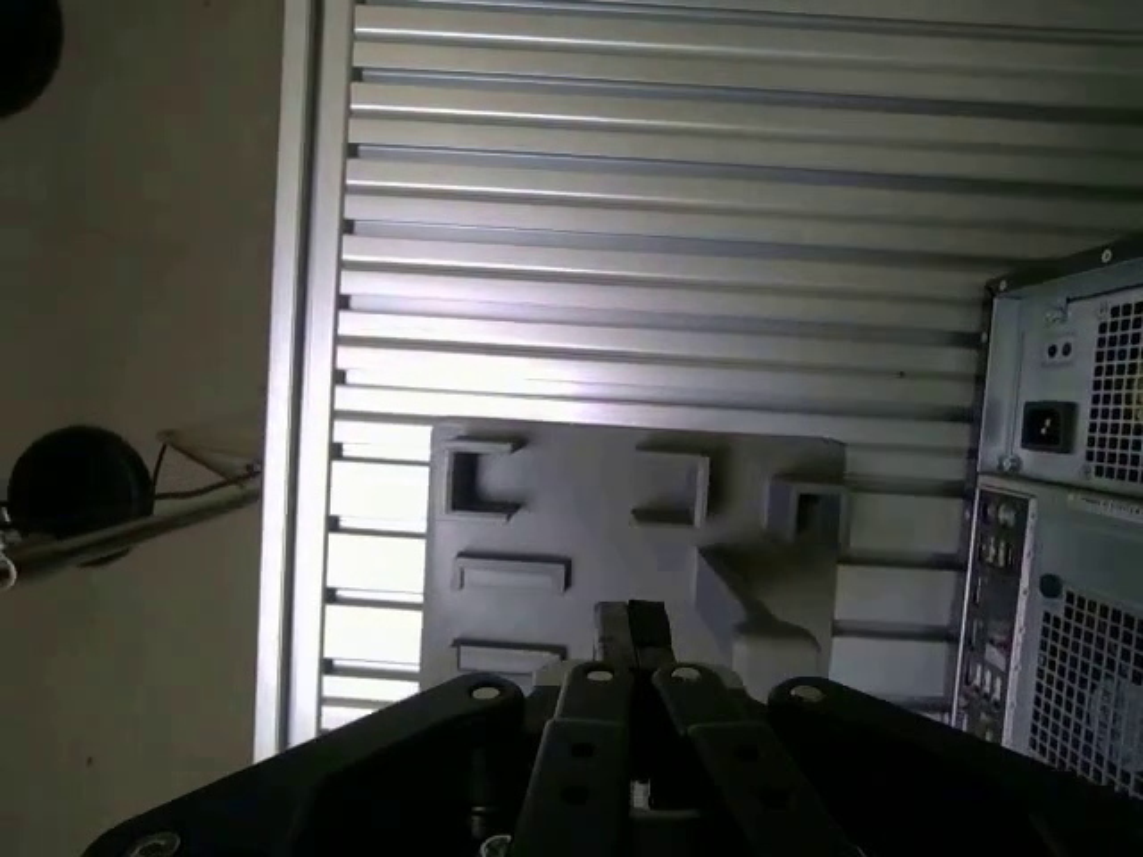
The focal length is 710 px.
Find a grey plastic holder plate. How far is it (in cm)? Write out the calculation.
Location: (554, 518)
Endpoints: (429, 552), (834, 567)
Size in pixels = √((834 − 429)² + (567 − 552)²) = 405 px
Physical size ≈ 21.3 cm
Depth = focal length × physical size ÷ size in pixels = 710 × 21.3 ÷ 405 = 37.3 cm
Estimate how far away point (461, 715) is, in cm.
10.4
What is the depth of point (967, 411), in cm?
36.9
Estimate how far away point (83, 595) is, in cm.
117.4
